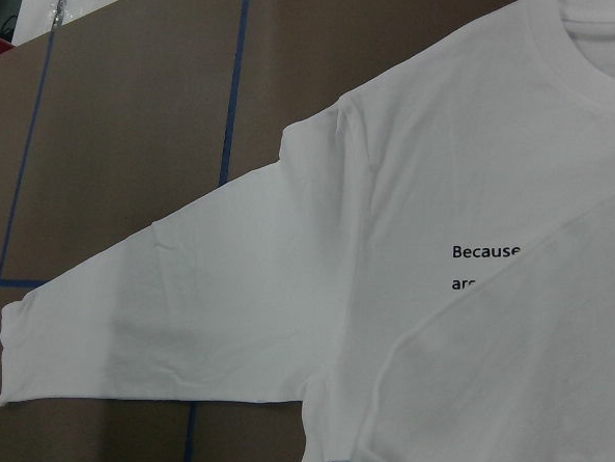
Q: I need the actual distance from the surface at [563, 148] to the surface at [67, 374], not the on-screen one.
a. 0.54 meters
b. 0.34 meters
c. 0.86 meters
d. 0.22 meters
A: a
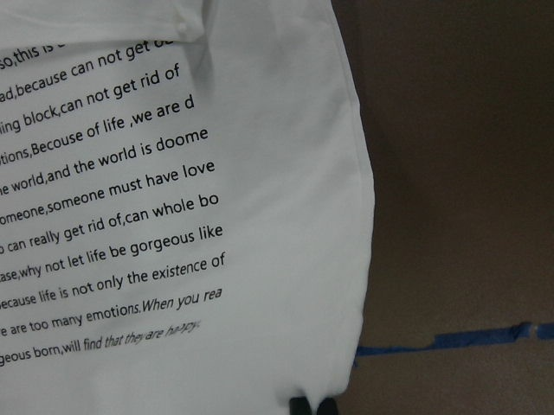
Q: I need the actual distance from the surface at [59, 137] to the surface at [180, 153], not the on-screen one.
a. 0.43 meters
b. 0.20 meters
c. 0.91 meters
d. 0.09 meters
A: d
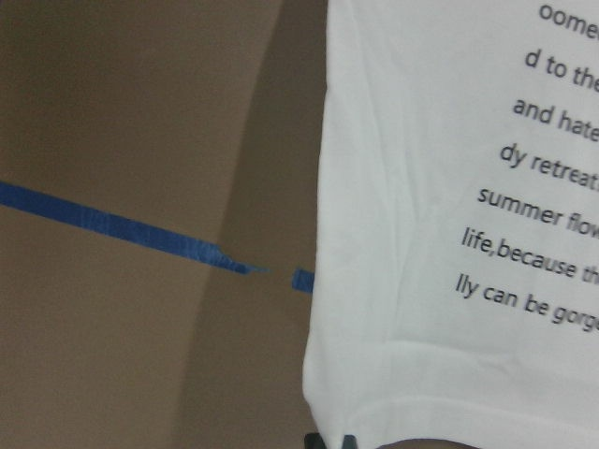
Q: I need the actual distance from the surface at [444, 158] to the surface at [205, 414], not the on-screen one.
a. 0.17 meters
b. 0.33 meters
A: a
